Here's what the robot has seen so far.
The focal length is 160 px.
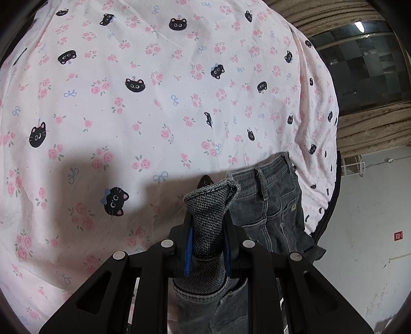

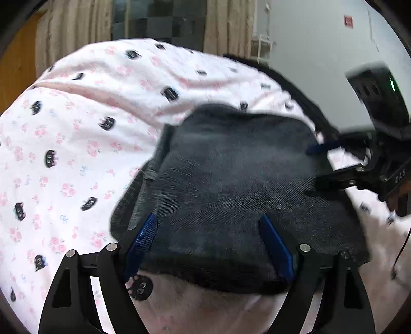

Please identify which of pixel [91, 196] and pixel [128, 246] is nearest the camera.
Pixel [128, 246] is closer.
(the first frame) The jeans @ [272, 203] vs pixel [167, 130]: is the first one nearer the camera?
no
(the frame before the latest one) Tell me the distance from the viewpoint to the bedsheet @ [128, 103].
17.4 cm, roughly.
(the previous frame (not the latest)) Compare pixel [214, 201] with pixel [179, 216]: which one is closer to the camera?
It looks like pixel [214, 201] is nearer.
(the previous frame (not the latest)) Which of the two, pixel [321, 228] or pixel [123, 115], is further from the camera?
Farther: pixel [321, 228]
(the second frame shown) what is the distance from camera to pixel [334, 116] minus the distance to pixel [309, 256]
About 82.4 cm further away.
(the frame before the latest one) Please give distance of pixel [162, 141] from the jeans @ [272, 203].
That's roughly 24.7 cm.
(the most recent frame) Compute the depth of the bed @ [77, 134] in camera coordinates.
Roughly 19.4 cm.
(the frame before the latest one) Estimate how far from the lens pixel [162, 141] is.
19.8 cm or so.
